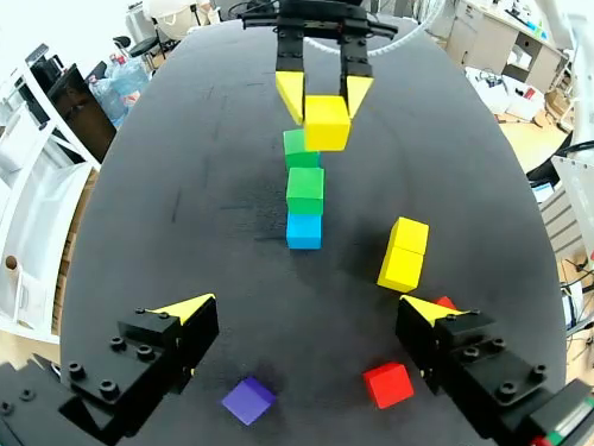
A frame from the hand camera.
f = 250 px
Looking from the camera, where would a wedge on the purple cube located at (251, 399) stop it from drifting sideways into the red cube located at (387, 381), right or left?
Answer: Right.
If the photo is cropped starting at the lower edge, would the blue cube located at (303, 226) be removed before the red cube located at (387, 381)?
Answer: No.
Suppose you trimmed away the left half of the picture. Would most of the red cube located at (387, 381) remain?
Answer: Yes.
